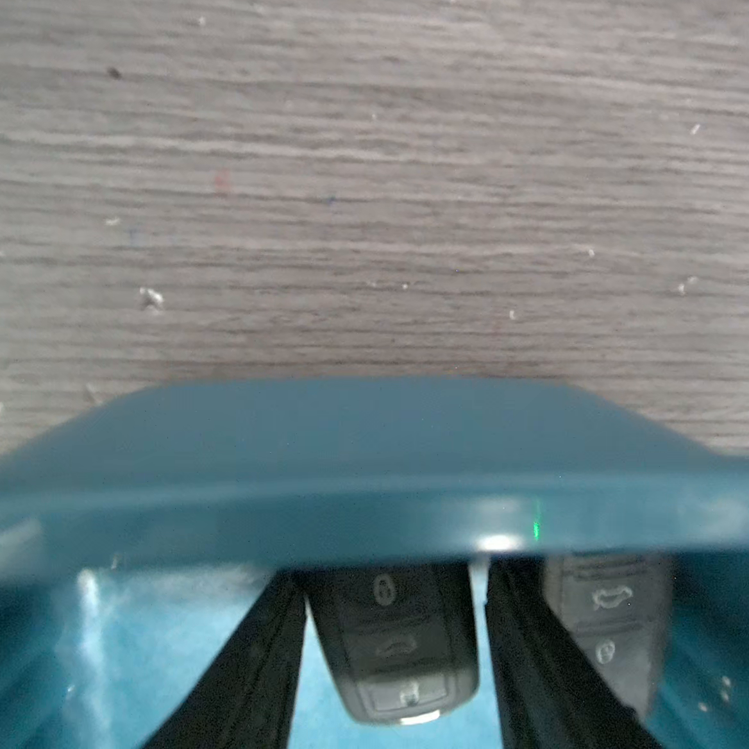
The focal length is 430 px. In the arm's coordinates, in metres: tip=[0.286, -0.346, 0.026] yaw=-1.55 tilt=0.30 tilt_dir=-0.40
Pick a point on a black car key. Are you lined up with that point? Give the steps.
Black car key: at (377, 651)
Where the gripper would land: (388, 595)
Error right in the image ~ -0.004 m
Error up in the image ~ 0.000 m
Image right, in the arm's axes = (cos(yaw), sin(yaw)) = (cos(-1.55), sin(-1.55)) = (0.021, -1.000)
Image up, in the arm's axes = (-sin(yaw), cos(yaw)) = (1.000, 0.021)
Move = error right * image right + error up * image up = -0.004 * (0.021, -1.000) + 0.000 * (1.000, 0.021) = (0.000, 0.004) m
Goal = tip + move = (0.286, -0.346) + (0.000, 0.004) = (0.286, -0.342) m
Distance to move = sqrt(0.000**2 + 0.004**2) = 0.004 m
Lined up (within 0.02 m)? 0.004 < 0.02, so yes
